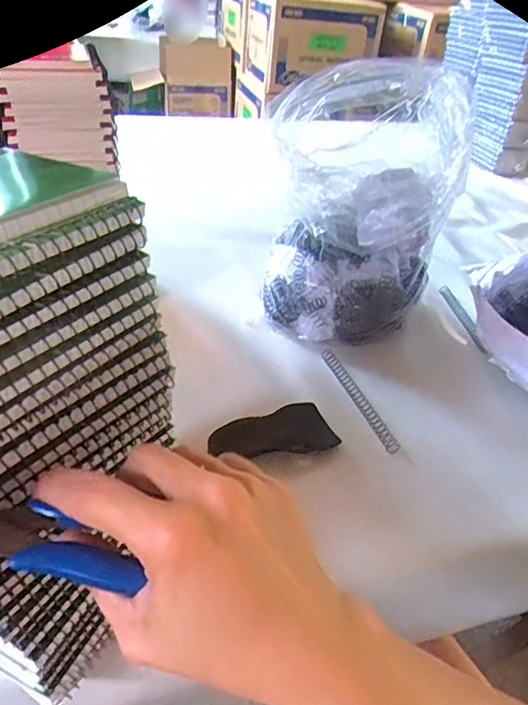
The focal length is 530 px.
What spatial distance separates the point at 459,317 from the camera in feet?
2.265

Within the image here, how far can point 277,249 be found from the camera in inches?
24.54

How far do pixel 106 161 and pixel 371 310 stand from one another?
310 mm

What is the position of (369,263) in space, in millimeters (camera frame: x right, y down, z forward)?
(117, -98, 585)

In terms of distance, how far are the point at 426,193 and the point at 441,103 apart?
9.7 cm

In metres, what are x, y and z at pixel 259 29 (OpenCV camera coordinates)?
(-0.015, -1.041, 1.705)

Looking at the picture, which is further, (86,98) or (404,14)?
(404,14)

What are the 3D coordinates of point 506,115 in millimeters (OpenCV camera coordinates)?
(490, -480, 1070)

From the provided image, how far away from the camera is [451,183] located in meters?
0.471

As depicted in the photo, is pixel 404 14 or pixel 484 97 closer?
pixel 484 97

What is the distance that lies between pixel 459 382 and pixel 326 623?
427mm

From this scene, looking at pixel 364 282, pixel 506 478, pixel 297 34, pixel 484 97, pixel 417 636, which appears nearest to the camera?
pixel 417 636

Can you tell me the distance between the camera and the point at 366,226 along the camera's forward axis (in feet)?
1.821

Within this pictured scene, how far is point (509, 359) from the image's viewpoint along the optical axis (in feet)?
1.833

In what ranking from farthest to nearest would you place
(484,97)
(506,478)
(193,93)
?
1. (193,93)
2. (484,97)
3. (506,478)

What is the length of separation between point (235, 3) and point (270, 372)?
188.0 cm

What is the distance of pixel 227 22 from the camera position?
6.473 feet

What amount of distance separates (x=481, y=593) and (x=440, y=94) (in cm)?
45.1

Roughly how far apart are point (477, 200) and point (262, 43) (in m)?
1.009

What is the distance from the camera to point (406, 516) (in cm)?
46.1

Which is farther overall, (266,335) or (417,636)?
(266,335)

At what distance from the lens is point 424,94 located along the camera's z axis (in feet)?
1.696

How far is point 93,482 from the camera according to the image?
0.648 feet
